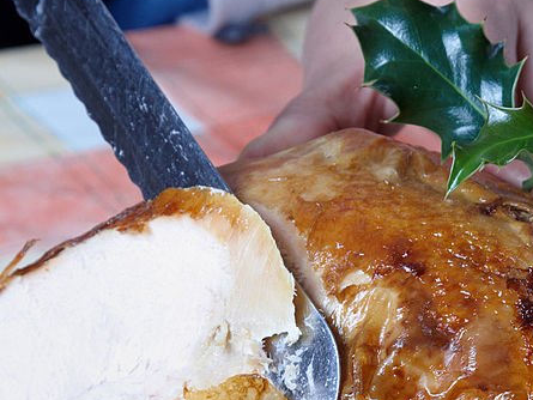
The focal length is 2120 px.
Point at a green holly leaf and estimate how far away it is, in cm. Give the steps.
Location: (432, 65)
Opposite edges: (363, 6), (488, 110)
Size in the image = √((488 - 363)² + (110 - 6)²) = 163 px
Physical size ≈ 5.2 cm
Distance from the camera = focal length × physical size / size in the image = 2120 × 5.2 / 163 = 67.6 cm
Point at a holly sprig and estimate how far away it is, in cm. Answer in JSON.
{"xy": [502, 121], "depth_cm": 65.2}
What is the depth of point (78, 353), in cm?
66.5
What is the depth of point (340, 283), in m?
0.65
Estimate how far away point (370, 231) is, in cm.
65.8
